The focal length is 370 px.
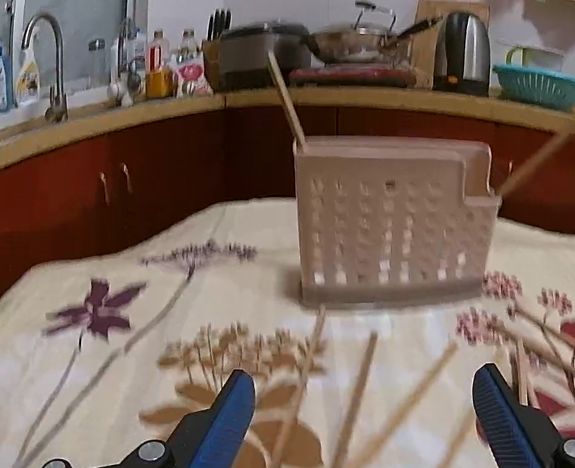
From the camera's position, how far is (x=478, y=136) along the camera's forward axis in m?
0.662

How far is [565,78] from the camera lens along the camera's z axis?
69.4 centimetres

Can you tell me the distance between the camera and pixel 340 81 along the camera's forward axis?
0.935m

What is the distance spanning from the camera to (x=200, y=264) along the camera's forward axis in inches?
17.43

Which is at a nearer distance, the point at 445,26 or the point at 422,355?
the point at 422,355

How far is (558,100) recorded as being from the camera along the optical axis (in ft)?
2.482

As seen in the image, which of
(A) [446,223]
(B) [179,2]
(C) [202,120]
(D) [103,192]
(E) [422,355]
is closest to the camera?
(E) [422,355]

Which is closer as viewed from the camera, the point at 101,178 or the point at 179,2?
the point at 101,178

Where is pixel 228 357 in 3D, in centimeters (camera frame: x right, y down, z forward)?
(-5.1, 9.8, 29.0)

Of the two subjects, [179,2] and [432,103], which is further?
[179,2]

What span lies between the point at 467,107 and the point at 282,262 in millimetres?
505

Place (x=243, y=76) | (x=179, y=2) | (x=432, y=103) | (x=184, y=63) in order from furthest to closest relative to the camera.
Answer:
(x=179, y=2) → (x=184, y=63) → (x=243, y=76) → (x=432, y=103)

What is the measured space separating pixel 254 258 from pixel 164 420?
24.9 cm

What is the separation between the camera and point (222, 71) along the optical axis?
3.737 feet

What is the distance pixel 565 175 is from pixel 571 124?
110 mm

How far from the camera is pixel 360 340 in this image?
0.296m

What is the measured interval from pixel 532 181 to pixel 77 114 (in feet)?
4.512

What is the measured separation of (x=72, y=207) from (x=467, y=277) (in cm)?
74.5

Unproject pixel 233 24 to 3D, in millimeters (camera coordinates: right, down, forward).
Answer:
(-301, -999, 1573)

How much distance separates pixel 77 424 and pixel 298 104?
2.733 ft

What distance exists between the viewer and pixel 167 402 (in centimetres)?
24.5

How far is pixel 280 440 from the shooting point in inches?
8.13

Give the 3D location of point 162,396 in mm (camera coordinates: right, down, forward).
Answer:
(-99, 116, 250)
